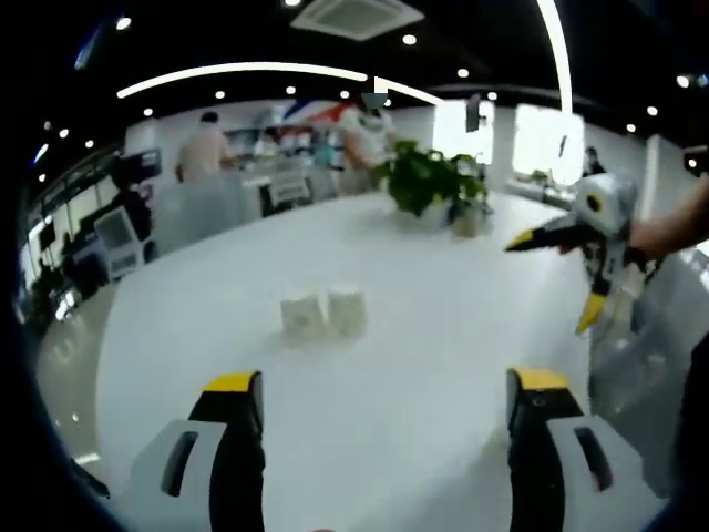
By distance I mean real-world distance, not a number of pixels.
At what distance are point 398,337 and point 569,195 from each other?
3508 mm

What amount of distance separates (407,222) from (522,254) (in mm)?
441

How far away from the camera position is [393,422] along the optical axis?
23.6 centimetres

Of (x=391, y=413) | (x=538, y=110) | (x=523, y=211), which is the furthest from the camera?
(x=538, y=110)

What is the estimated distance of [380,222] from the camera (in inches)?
34.47

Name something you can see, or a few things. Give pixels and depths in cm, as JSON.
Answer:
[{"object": "white table", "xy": [443, 333], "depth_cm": 36.8}, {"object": "potted plant", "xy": [430, 183], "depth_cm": 67.0}]

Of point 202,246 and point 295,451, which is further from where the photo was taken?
point 202,246

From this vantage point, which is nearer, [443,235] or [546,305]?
[546,305]

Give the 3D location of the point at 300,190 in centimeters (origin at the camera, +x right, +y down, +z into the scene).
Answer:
(-96.9, -103.3, 271.9)

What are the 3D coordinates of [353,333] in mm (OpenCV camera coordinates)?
(-37, 93, 352)

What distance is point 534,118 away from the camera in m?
3.45

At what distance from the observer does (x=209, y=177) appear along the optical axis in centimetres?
76.7

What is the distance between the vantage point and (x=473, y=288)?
0.48 metres

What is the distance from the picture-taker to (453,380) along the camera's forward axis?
11.25 inches

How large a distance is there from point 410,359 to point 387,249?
38.2 centimetres

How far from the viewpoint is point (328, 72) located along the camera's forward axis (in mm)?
2954

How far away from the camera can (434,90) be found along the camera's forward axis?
4095 millimetres

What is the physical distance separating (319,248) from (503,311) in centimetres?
50.8
